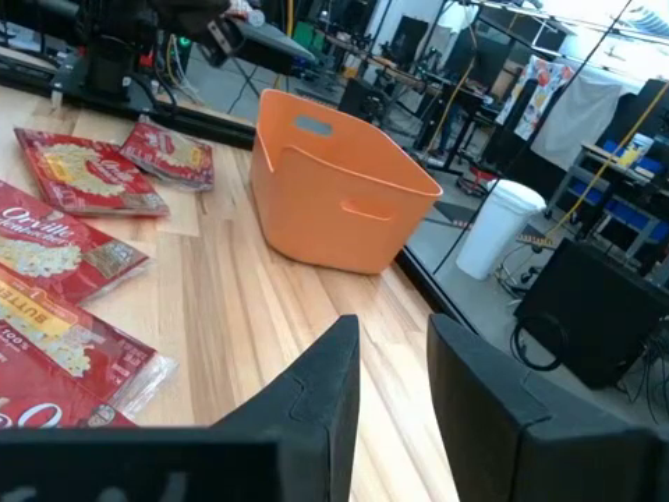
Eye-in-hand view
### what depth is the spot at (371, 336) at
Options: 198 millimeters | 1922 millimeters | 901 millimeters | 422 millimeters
422 millimeters

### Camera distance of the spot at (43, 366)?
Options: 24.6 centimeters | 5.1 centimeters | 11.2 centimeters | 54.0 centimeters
24.6 centimeters

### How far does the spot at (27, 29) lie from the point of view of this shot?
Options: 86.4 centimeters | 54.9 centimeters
86.4 centimeters

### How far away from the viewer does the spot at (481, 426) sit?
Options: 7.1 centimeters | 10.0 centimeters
7.1 centimeters

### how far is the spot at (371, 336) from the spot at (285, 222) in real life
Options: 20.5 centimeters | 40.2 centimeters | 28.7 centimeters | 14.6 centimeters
14.6 centimeters

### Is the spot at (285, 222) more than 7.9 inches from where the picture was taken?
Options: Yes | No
Yes

